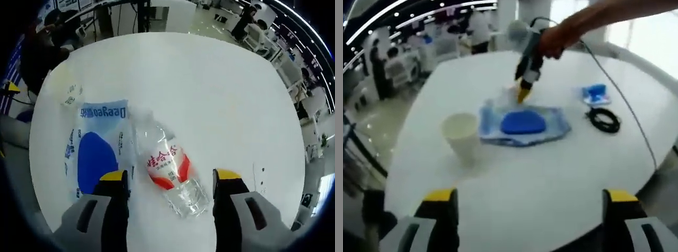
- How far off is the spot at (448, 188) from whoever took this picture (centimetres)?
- 22.2 centimeters.
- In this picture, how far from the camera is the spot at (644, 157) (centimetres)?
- 22.8 centimeters.
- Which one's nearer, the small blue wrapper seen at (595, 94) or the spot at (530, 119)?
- The spot at (530, 119).
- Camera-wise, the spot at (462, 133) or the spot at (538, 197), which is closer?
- The spot at (538, 197).
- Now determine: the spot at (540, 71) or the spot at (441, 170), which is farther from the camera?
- The spot at (540, 71).
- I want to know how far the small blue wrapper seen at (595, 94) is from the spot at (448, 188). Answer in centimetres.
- 52.4 centimeters.
